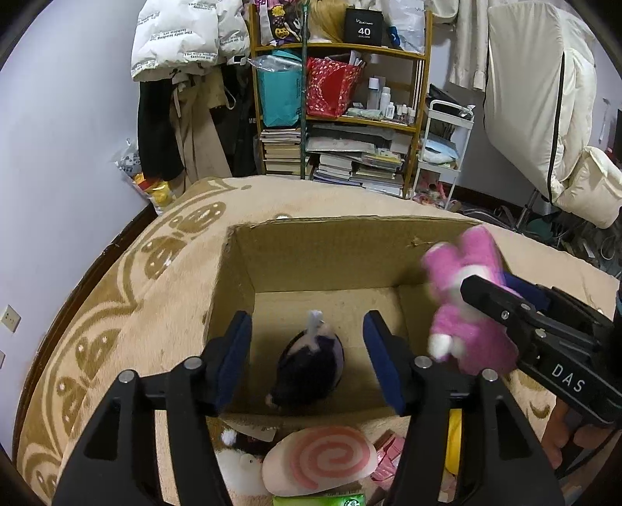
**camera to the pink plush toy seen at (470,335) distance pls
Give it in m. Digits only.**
0.127

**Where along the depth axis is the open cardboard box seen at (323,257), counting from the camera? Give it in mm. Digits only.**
226

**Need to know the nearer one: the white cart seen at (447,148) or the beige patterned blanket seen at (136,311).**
beige patterned blanket

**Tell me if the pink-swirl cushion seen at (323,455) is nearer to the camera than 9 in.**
Yes.

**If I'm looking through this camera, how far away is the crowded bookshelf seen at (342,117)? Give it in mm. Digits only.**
851

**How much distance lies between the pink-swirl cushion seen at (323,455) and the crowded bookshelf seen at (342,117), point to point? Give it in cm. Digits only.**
101.3

